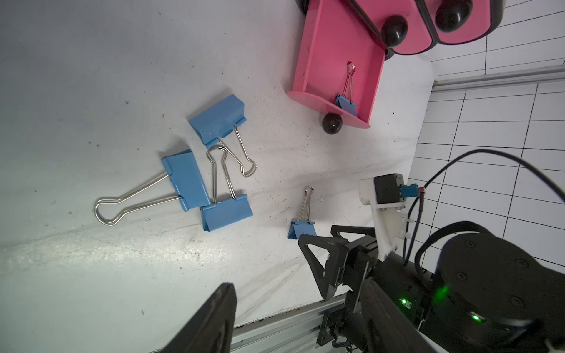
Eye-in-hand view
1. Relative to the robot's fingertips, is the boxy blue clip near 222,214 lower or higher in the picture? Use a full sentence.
The boxy blue clip near 222,214 is higher in the picture.
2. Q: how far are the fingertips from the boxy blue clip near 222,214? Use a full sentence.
Measured at the fingertips, my distance to the boxy blue clip near 222,214 is 0.140 metres.
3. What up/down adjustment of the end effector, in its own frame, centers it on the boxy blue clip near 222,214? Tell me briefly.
Shift 0.042 metres down.
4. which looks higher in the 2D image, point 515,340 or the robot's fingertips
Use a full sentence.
In the 2D image, the robot's fingertips appear higher than point 515,340.
